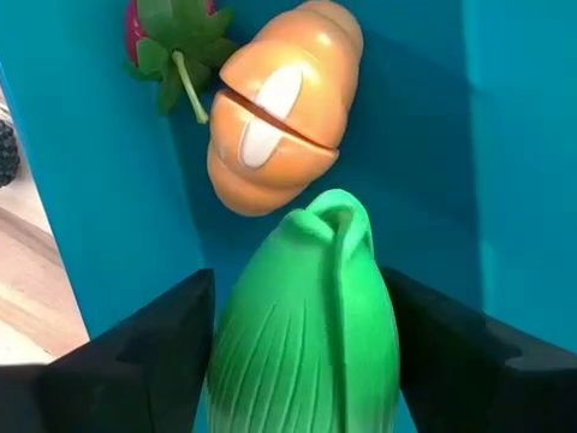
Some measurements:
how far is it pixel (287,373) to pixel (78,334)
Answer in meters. 0.148 m
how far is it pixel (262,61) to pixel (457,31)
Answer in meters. 0.068 m
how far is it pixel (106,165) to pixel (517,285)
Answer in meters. 0.151 m
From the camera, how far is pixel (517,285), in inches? 6.0 in
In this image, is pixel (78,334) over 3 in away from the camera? Yes
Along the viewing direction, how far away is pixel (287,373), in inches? 2.9 in
